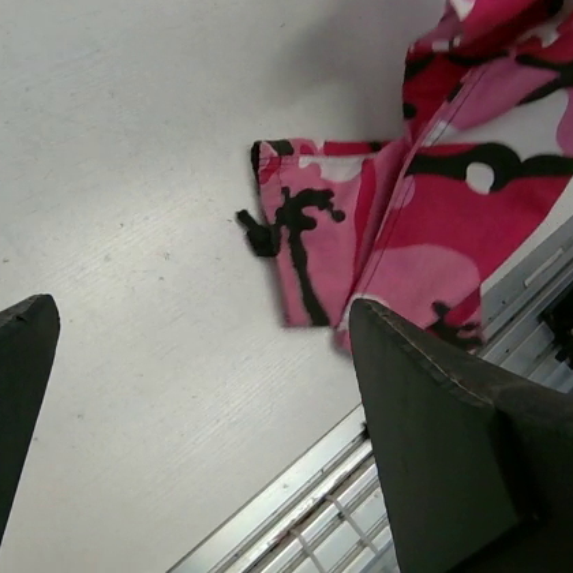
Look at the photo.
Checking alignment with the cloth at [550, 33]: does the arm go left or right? right
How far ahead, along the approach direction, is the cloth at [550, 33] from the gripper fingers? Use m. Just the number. 0.307
